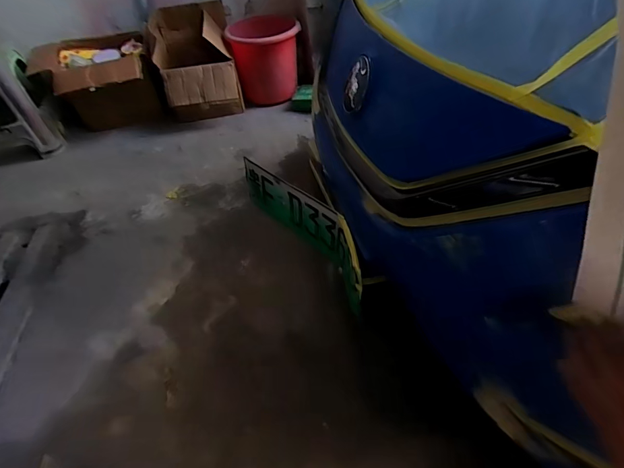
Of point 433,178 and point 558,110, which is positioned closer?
point 558,110

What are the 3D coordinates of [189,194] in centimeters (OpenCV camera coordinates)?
(-49.3, -15.8, 159.3)

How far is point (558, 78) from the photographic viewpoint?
41.0cm

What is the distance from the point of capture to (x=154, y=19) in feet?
6.739

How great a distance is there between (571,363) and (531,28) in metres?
0.356

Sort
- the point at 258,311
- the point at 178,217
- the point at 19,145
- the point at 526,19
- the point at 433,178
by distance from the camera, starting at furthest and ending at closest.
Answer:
the point at 19,145 > the point at 178,217 > the point at 258,311 > the point at 433,178 > the point at 526,19

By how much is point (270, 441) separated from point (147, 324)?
476 mm

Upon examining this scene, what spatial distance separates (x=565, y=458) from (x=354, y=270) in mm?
384

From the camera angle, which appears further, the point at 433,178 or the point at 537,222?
the point at 433,178

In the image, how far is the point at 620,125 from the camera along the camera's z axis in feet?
1.012

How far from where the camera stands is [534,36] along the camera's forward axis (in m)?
0.436

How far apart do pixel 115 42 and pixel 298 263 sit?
169.5 centimetres

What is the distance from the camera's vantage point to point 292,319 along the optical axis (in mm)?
1137

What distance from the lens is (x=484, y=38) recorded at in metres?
0.494

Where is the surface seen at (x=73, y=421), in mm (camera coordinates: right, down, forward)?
(-544, 429, 908)

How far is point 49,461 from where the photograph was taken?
0.854 metres

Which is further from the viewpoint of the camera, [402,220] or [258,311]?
[258,311]

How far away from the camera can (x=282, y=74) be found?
2.072 meters

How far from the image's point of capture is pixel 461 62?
52.2 cm

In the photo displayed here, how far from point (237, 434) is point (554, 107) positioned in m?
0.837

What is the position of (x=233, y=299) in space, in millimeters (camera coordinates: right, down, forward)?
(-228, 191, 1155)

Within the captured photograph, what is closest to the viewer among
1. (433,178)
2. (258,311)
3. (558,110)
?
(558,110)

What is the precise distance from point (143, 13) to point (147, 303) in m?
1.685
